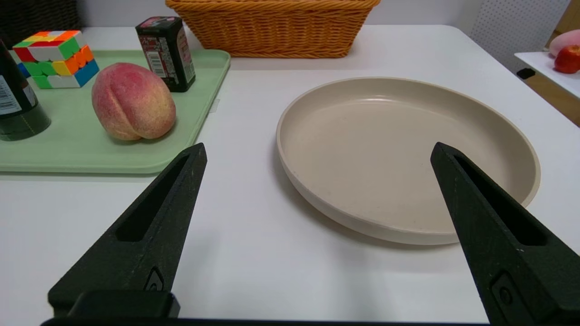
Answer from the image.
Along the camera's viewing axis, the spot at pixel (169, 82) is 36.3 cm out.
The spot at pixel (28, 114) lies at roughly 29.6 cm from the camera.
From the viewpoint of this photo, the spot at pixel (240, 191) is 24.5 cm away.
The spot at pixel (326, 104) sits 31.5 cm from the camera.
